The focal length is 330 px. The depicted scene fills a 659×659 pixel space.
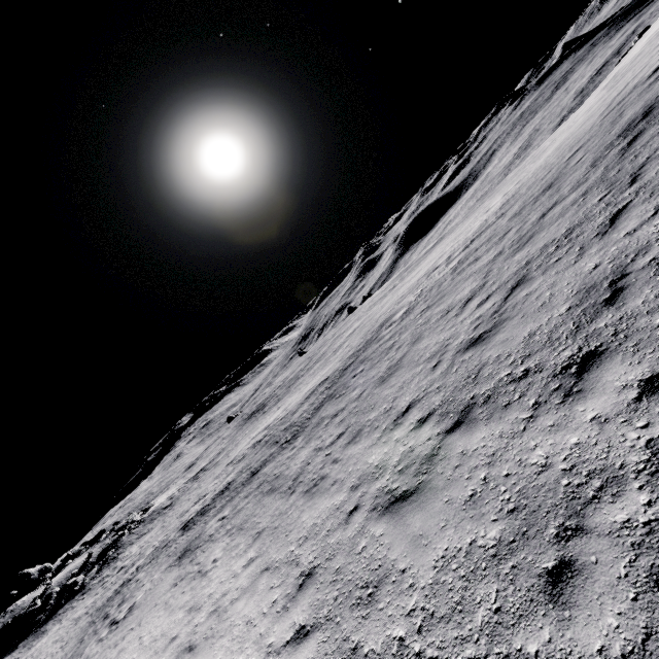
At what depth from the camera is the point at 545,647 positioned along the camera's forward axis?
2.64 meters

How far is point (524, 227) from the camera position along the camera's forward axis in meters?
11.0

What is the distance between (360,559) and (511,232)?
1146 centimetres

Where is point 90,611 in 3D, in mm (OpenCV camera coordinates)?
(-15508, 18242, 21344)

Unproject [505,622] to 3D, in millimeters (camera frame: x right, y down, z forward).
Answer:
(1593, 2659, 2990)

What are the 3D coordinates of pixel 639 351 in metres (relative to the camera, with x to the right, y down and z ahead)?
(3.75, 0.27, 3.98)

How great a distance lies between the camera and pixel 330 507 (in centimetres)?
738

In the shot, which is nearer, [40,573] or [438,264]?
[438,264]

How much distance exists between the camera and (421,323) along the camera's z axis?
41.4 feet

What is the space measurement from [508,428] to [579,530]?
5.93 ft

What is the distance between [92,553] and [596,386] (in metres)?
45.8

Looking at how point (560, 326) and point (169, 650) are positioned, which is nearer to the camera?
point (560, 326)

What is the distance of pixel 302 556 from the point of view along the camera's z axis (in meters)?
6.68

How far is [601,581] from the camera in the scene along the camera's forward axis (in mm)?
2670

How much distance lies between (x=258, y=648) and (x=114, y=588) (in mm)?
23242

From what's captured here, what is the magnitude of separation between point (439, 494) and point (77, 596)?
125ft

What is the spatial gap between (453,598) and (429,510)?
1.30m

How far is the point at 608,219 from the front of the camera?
678 cm

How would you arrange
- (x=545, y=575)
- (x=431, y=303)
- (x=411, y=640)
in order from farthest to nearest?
(x=431, y=303), (x=411, y=640), (x=545, y=575)

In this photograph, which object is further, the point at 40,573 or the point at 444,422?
the point at 40,573

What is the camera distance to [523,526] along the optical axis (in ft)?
11.5

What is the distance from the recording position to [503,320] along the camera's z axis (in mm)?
7328

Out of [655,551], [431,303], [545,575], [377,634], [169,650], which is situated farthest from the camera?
[431,303]
